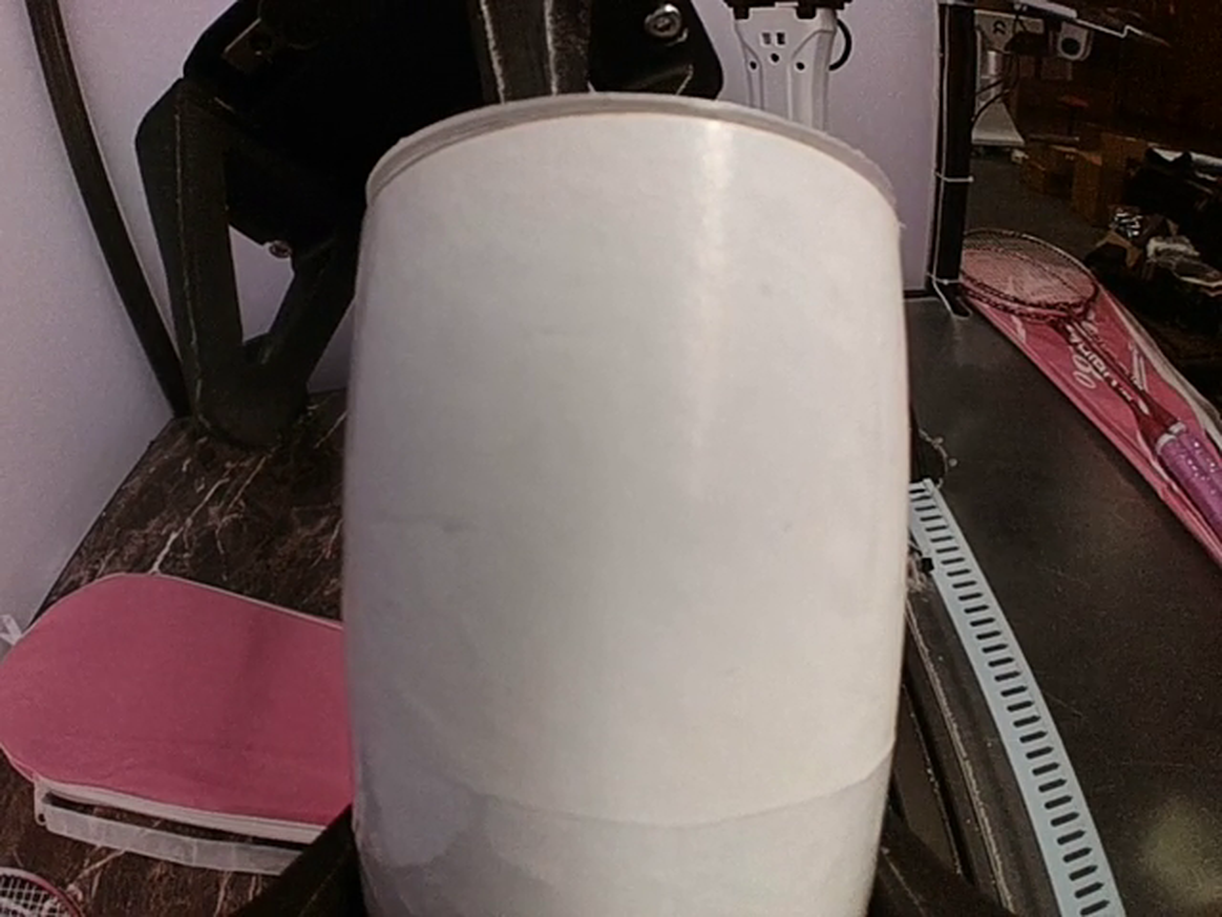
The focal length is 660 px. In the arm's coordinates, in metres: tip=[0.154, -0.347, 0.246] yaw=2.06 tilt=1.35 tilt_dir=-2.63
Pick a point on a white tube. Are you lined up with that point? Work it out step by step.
White tube: at (625, 511)
Spot straight below the gripper: (610, 809)
Error right in the picture ≈ 0.008 m
Error up in the picture ≈ -0.008 m, after correcting for the viewing angle (in raw pixels, the point is above the landing spot)
Picture right, in the arm's axes = (cos(yaw), sin(yaw)) = (cos(2.06), sin(2.06)) = (-0.470, 0.883)
Picture up, in the arm's axes = (-sin(yaw), cos(yaw)) = (-0.883, -0.470)
Move = error right · picture right + error up · picture up = 0.008 · (-0.470, 0.883) + (-0.008) · (-0.883, -0.470) = (0.003, 0.011) m
Goal = tip + move = (0.154, -0.347) + (0.003, 0.011) = (0.157, -0.336) m
Length of the move = √(0.003² + 0.011²) = 0.011 m
Lined up (within 0.02 m)? 0.011 < 0.02, so yes
